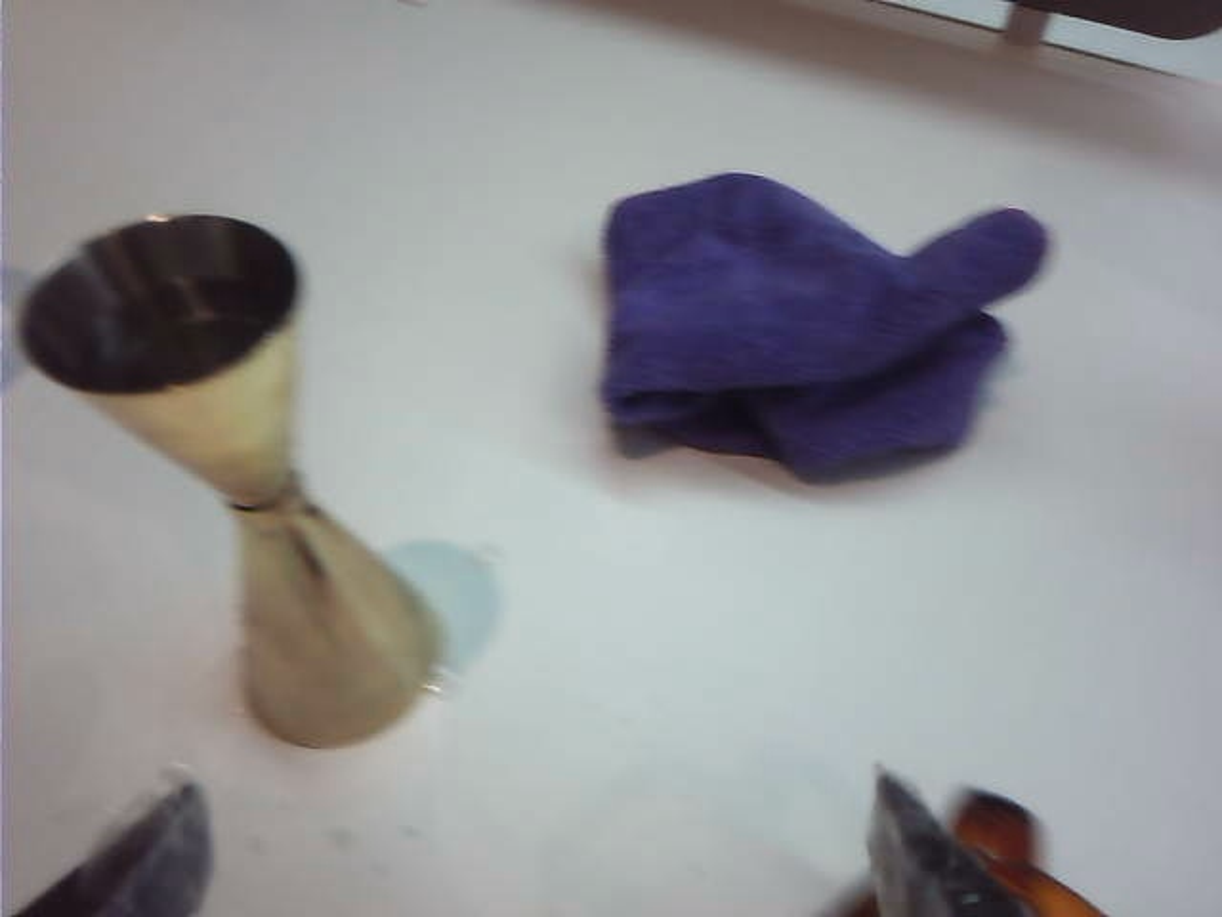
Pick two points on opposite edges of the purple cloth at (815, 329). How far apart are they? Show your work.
Actual span ≈ 12.3 cm
Edge pixels: (614, 303), (996, 354)
Apparent span = √((996 - 614)² + (354 - 303)²) = 385 px
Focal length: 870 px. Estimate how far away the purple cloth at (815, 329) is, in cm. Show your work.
Depth = focal length · actual span / apparent span = 870 · 12.3 / 385 = 27.8 cm
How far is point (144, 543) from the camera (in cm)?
25.9
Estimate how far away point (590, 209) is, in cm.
38.0
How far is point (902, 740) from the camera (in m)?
0.226
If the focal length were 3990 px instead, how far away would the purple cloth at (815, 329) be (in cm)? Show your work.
Depth = focal length · actual span / apparent span = 3990 · 12.3 / 385 = 127.5 cm
